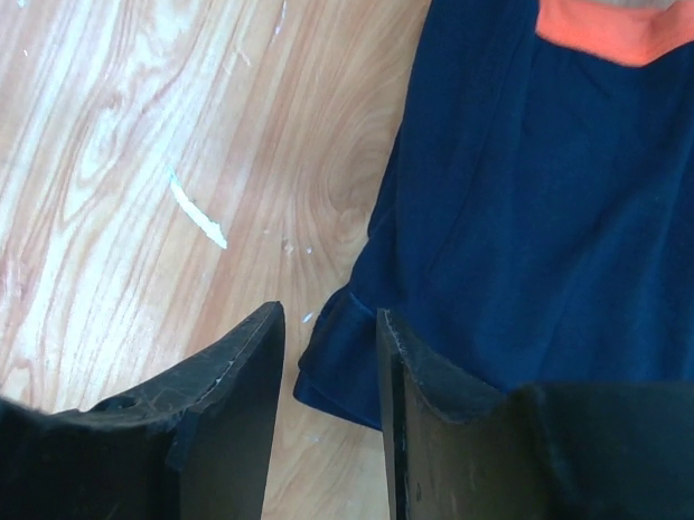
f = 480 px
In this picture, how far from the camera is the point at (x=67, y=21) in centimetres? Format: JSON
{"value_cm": 16.0}
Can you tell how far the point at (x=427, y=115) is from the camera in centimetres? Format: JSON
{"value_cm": 18.3}
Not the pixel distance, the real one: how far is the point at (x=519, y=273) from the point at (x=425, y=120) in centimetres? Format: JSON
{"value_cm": 7.0}
